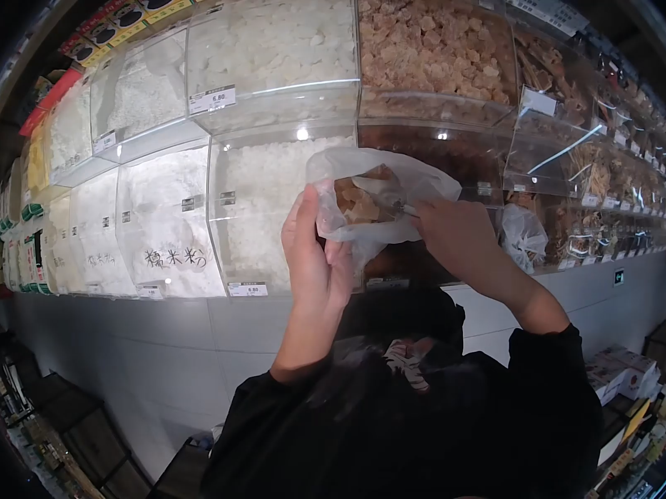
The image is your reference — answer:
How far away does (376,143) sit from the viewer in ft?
1.79

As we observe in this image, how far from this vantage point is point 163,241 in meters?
0.62

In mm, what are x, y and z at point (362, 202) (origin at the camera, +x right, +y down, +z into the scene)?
(47, -75, 405)

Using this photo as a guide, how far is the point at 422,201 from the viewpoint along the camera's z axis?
0.31 meters

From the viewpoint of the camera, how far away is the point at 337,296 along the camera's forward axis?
0.26m

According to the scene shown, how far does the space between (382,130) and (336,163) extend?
0.37 metres

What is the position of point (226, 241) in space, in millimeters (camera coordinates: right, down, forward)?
(-274, -21, 623)

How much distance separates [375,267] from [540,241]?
0.53 m

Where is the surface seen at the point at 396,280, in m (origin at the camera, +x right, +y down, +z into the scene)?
(0.148, 0.072, 0.587)

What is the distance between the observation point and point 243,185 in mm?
620

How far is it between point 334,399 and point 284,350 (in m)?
0.10

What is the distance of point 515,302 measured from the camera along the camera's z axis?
0.865 feet

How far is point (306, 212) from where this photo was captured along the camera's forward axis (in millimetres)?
239

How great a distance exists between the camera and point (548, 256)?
0.67 m

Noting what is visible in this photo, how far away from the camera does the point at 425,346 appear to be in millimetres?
351

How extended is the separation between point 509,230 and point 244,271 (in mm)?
682
